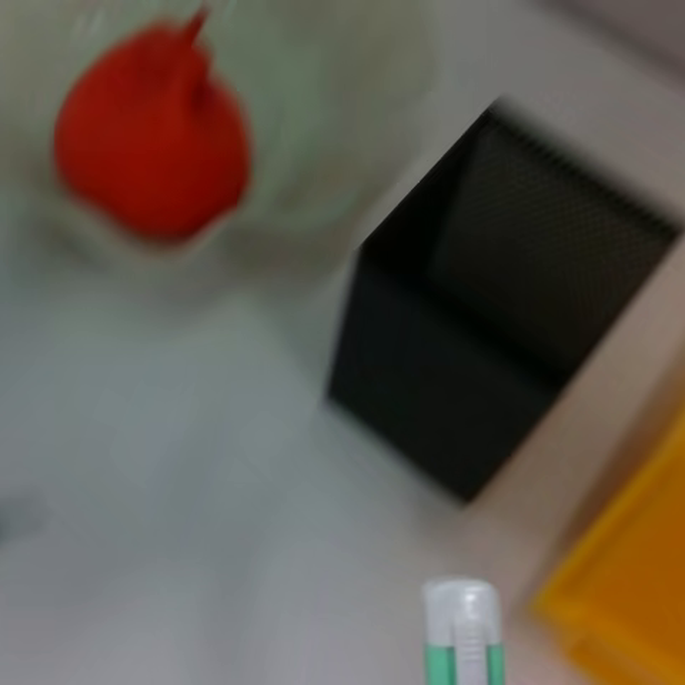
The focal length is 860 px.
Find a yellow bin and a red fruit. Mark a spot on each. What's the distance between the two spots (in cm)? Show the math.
Yellow bin: at (618, 602), depth ≈ 32.6 cm
Red fruit: at (153, 141), depth ≈ 34.7 cm
Difference across the image ≈ 25.0 cm
Depth difference = 34.7 − 32.6 = 2.1 cm
Straight-line distance = √(difference across the image² + depth difference²) = √(25.0² + 2.1²) = 25.1 cm
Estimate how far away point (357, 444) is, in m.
0.357
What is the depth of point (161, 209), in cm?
35.6
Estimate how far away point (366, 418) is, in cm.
35.2
